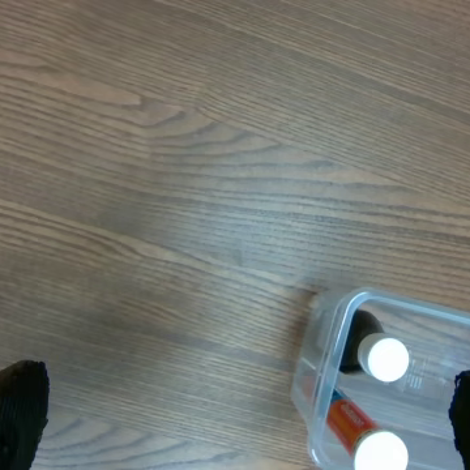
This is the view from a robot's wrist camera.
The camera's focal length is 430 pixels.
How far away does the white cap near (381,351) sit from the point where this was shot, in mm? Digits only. 286
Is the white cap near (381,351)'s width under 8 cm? Yep
